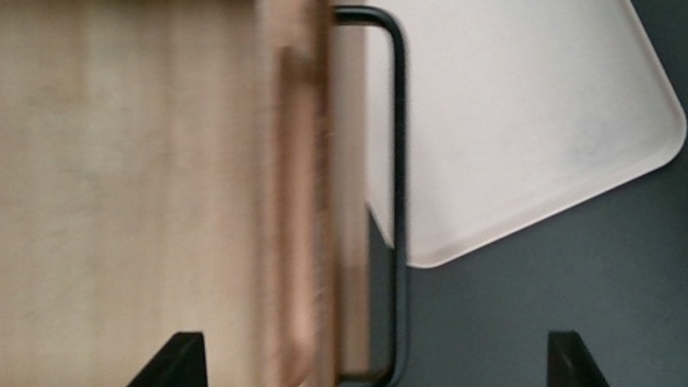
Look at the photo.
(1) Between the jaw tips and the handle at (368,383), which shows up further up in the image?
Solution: The jaw tips.
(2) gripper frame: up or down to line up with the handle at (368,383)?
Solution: Down.
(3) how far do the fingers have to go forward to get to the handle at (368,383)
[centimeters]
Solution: 9.2 centimeters.
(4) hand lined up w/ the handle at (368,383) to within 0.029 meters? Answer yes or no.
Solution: No.
